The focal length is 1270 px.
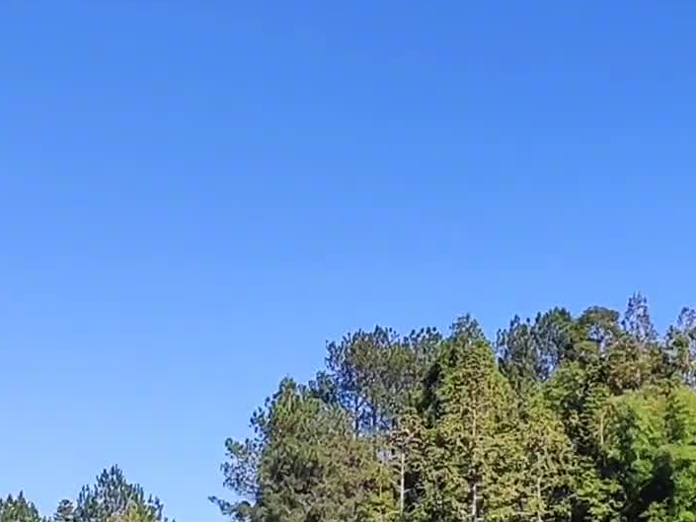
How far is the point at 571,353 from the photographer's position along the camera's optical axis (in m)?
51.0

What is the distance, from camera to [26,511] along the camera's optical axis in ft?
184

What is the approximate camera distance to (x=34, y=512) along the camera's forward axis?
184 ft

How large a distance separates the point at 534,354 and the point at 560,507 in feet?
82.0

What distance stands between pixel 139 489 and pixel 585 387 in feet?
76.7

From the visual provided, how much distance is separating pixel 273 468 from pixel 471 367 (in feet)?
55.8

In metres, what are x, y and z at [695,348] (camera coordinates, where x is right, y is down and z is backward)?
(13.74, 3.44, -48.90)

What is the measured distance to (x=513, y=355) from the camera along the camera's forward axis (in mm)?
57026

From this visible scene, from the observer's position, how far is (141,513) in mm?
47633

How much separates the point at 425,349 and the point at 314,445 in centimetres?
1242

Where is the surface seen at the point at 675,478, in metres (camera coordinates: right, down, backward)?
(8.22, 5.46, -30.92)

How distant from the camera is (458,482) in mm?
31077

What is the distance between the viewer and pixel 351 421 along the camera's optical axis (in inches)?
2249

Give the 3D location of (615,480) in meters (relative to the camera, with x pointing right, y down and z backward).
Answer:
(7.33, 6.03, -34.00)

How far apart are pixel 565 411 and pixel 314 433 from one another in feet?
40.9

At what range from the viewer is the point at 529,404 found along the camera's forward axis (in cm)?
3810

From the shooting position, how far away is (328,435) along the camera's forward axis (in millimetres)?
49969

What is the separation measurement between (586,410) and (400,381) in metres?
20.3
